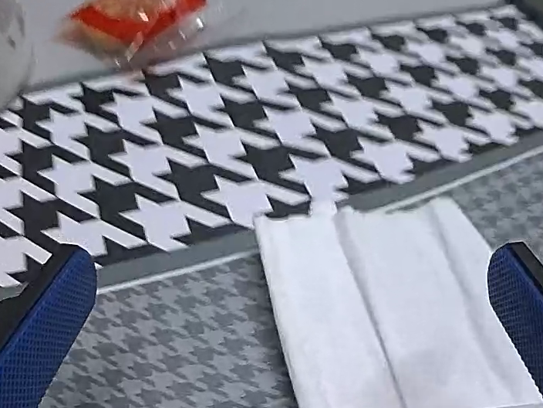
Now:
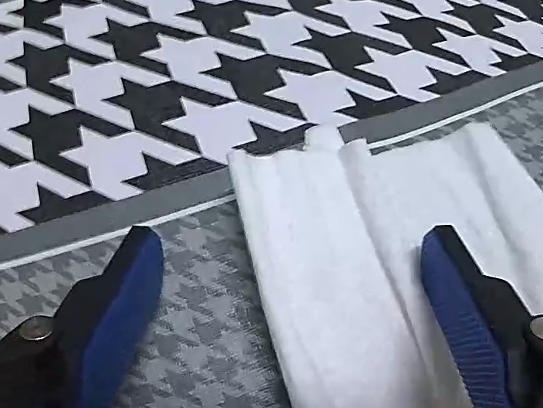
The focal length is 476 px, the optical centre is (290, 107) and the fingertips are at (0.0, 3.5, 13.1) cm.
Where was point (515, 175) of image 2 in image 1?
[470, 238]
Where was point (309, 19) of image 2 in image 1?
[314, 115]
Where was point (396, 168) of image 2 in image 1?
[377, 231]
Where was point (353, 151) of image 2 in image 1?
[344, 217]
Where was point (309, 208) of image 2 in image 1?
[312, 259]
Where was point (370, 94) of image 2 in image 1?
[360, 177]
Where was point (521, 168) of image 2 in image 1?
[476, 233]
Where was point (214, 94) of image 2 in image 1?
[240, 174]
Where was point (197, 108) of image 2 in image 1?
[227, 184]
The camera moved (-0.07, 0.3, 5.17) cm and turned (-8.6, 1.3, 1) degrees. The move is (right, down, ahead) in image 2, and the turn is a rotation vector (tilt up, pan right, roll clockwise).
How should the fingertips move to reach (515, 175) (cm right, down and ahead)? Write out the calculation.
Same point in image 1: (470, 238)
Lens distortion: large, but it has little effect on this depth
With the camera's turn undone = (470, 238) rotated by (8.6, -1.3, -1) degrees = (454, 160)
Parallax in x = 454 - 515 = -61 px
Pixels from centre = 454 - 290 = 164 px
Depth = (focal length * move right - pixels from centre * move ahead) / parallax = (476 * (-0.07) - 164 * 5.17) / (-61) = (-33.32 - 847.88) / (-61) = -881.2 / (-61) = 14.4 cm
Right of the camera ≈ 7.5 cm
Down from the camera ≈ 2.2 cm
Offset = (right, down, depth) - fingertips = (7.5, 2.2, 14.4) - (0.0, 3.5, 13.1) = (7.5, -1.3, 1.3) cm
Is that point where the fingertips would close? no
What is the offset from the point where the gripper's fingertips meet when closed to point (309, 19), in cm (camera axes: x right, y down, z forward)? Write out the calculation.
Same point in image 1: (314, 115)
Lens distortion: small
With the camera's turn undone = (314, 115) rotated by (8.6, -1.3, -1) degrees = (303, 43)
Parallax in y = 43 - 19 = 24 px
Pixels from centre = 43 - 107 = -64 px
Depth = (focal length * move down - pixels from centre * move ahead) / parallax = (476 * 0.3 - (-64) * 5.17) / 24 = (142.8 - (-330.88)) / 24 = 473.68 / 24 = 19.7 cm
Right of the camera = (x - centre x) * depth / focal length = (309 - 290) * 19.7 / 476 = 0.8 cm
Down from the camera = (y - centre y) * depth / focal length = (19 - 107) * 19.7 / 476 = -3.6 cm
Offset = (right, down, depth) - fingertips = (0.8, -3.6, 19.7) - (0.0, 3.5, 13.1) = (0.8, -7.1, 6.6) cm
Is that point where the fingertips would close? no
